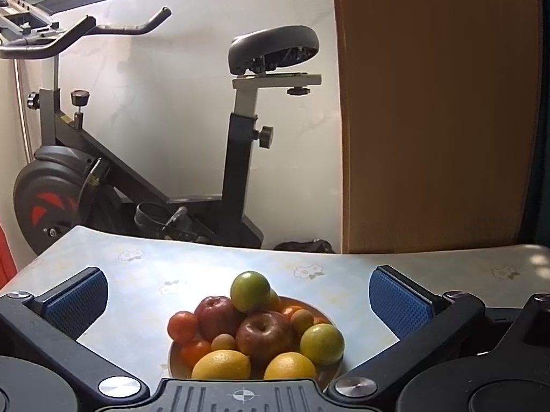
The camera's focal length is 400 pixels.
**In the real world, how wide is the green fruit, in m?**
0.046 meters

